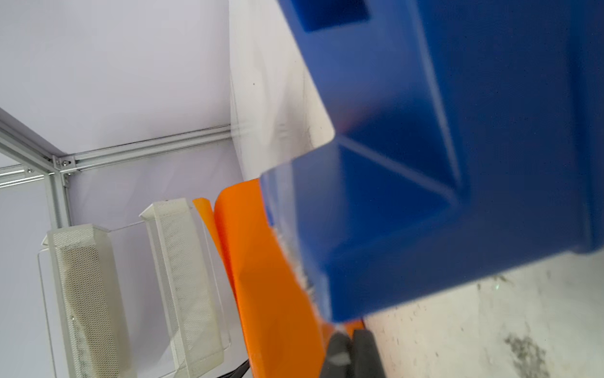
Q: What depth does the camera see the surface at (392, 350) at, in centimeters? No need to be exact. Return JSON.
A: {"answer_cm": 20}
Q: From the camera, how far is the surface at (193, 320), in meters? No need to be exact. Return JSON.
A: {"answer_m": 0.70}
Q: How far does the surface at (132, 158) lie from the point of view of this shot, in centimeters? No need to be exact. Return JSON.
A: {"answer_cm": 85}
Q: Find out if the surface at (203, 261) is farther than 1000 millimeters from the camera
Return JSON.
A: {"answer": false}
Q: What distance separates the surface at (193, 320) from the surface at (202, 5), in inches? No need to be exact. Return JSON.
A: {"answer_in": 21}
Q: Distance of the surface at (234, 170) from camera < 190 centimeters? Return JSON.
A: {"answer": true}
